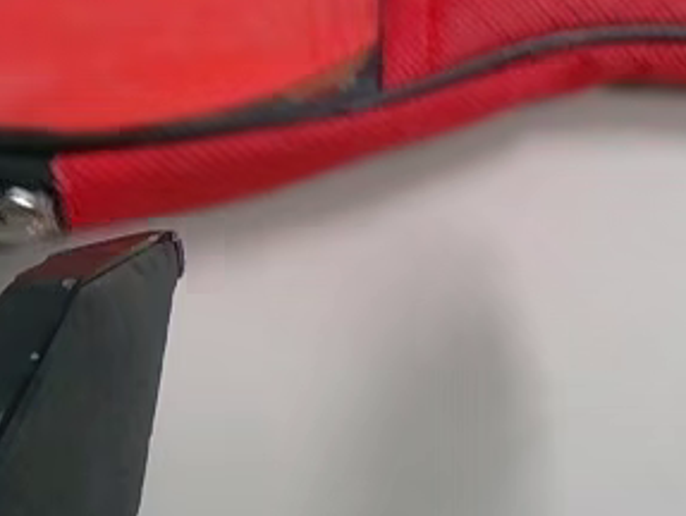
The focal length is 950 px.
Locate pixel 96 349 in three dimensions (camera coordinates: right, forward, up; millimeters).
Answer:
(-20, 79, -7)

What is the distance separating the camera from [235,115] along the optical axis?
0.15 m

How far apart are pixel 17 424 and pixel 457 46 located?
0.372 ft

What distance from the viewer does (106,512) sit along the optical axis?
81mm

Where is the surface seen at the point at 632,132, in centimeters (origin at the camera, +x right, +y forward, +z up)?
(5.4, 17.1, 2.3)

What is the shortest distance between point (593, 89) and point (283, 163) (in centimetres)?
6.3

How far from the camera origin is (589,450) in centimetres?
14.4

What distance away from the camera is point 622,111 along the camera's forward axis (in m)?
0.17

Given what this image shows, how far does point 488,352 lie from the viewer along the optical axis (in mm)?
150

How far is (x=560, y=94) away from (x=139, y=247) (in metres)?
0.10

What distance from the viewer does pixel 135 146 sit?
0.470 feet

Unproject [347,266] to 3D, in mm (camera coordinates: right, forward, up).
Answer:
(1, 154, -1)

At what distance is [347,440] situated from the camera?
141mm

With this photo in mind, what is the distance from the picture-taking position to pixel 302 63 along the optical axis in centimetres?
16.0

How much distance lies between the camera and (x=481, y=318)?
0.15 meters

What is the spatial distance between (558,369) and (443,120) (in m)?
0.04
